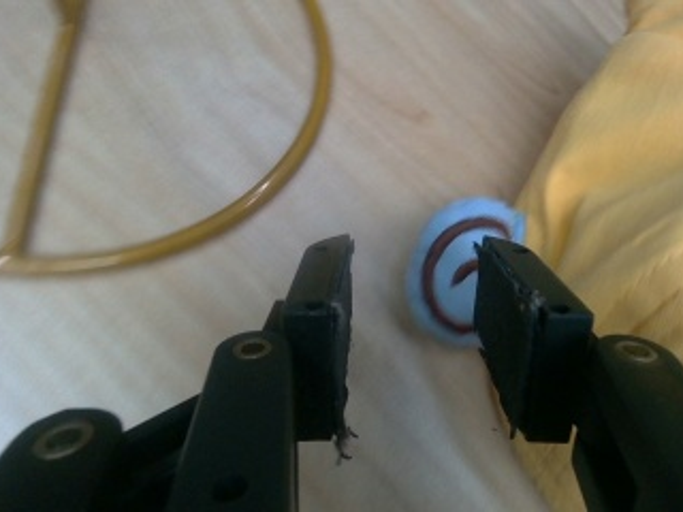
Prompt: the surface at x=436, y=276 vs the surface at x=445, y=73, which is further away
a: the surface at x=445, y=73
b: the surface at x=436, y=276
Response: a

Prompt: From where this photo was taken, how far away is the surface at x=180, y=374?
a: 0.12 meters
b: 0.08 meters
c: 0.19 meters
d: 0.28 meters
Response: a

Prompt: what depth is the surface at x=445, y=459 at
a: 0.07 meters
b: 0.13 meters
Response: b

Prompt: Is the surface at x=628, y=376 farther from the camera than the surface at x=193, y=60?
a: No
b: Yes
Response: a

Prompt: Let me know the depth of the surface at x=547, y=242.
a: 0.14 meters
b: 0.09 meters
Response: a

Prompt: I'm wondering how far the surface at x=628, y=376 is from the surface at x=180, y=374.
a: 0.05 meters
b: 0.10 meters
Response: b

